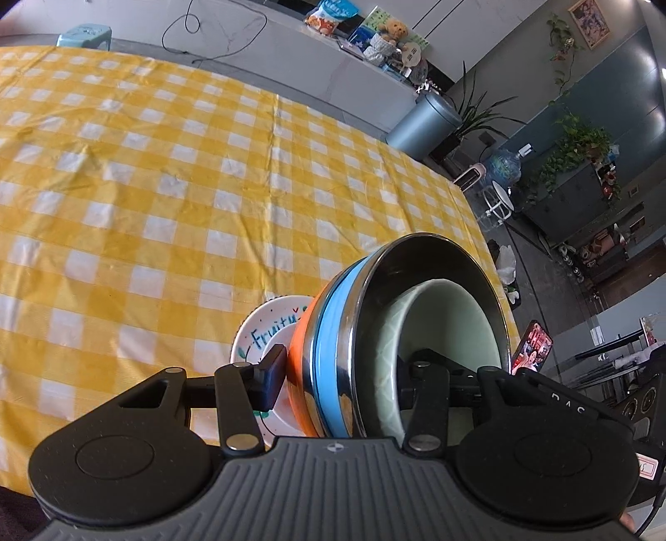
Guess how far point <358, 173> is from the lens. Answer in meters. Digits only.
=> 0.47
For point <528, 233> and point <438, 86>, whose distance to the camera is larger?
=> point <528, 233>
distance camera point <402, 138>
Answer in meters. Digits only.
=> 1.52
